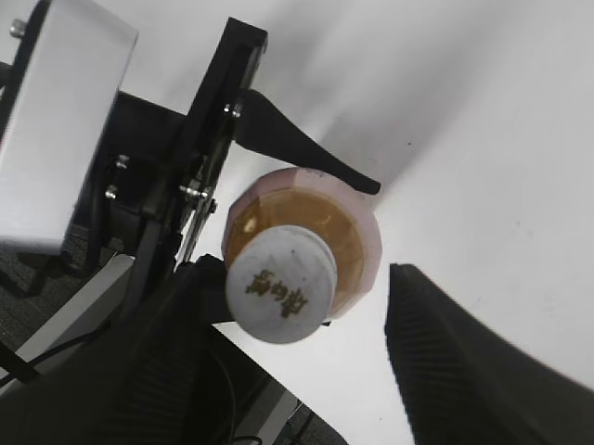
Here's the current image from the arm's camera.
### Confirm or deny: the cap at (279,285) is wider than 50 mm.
No

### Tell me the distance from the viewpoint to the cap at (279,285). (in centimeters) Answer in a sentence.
The estimated depth of the cap at (279,285) from the camera is 11.5 cm.

